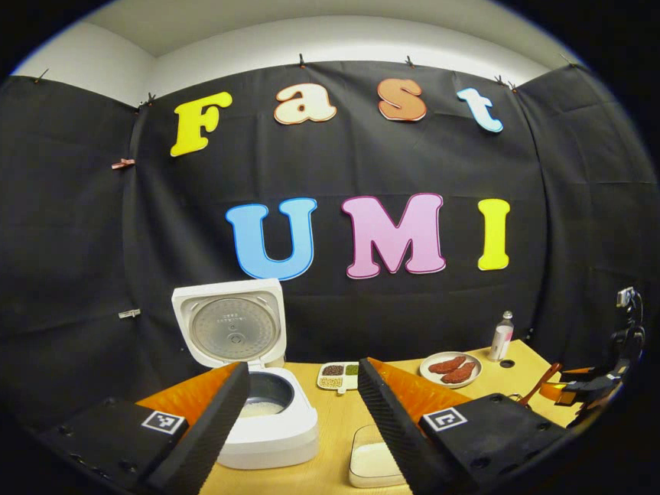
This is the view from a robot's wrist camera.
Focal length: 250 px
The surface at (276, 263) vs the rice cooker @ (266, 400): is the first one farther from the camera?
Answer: Yes.
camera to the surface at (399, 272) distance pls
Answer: Roughly 32.3 in.
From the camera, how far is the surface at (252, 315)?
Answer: Roughly 19.7 in.
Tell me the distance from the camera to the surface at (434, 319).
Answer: Roughly 32.3 in.
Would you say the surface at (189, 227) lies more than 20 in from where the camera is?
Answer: Yes.
